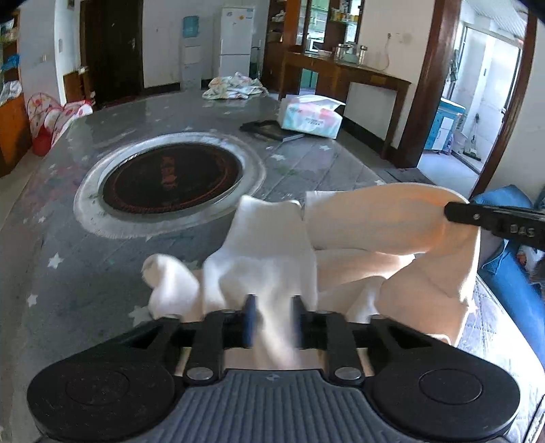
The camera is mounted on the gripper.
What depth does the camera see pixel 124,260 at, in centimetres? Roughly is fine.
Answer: About 24 centimetres from the camera.
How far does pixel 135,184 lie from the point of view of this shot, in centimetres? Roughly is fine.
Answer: 34 centimetres from the camera.
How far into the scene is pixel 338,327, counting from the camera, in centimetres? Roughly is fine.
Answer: It's about 9 centimetres away.
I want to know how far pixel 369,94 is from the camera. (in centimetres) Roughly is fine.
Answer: Its depth is about 201 centimetres.
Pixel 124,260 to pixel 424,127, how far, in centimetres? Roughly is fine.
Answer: Roughly 232 centimetres.
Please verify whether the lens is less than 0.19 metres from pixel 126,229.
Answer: No.
